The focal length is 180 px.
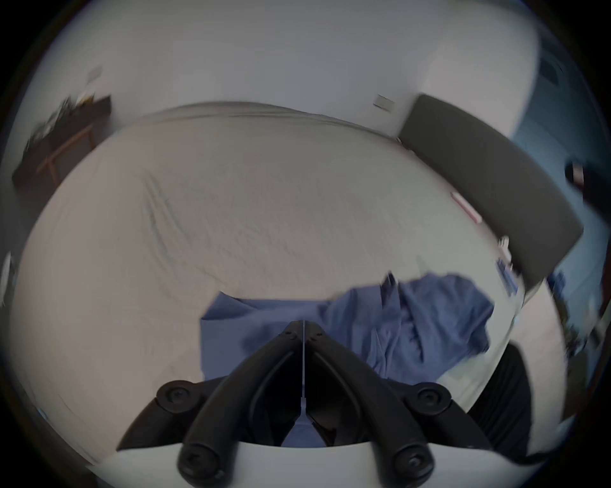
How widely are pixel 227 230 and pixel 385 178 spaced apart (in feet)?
1.68

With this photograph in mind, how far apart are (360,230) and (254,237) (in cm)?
19.1

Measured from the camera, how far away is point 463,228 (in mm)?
496

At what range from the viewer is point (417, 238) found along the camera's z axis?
1.192 ft

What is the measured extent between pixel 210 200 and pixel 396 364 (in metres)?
0.38

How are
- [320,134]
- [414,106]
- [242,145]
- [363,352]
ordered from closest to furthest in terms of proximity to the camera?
[363,352], [242,145], [320,134], [414,106]

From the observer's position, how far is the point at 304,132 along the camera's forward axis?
658 millimetres

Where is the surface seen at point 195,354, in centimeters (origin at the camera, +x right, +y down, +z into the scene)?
(-11.5, 11.5, 14.3)

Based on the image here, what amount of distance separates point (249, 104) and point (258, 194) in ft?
3.27

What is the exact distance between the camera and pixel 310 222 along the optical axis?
30.7 cm

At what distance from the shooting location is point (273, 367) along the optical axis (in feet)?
0.21

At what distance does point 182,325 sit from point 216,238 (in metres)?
0.13

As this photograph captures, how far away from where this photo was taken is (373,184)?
47.5 cm

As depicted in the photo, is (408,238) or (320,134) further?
(320,134)

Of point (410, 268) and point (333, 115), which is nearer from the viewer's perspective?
point (410, 268)

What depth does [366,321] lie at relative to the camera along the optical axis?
20.5 centimetres

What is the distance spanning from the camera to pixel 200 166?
35.1 centimetres

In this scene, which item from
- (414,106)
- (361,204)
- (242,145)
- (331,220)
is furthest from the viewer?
(414,106)

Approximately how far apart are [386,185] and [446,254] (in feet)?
0.88

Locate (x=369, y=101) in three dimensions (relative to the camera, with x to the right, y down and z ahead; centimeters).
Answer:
(47.2, -106.6, 101.1)

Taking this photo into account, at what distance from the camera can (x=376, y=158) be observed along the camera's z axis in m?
0.66

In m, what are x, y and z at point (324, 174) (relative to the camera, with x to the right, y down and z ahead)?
(0.048, -0.180, 0.438)

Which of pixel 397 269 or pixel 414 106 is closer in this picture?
pixel 397 269
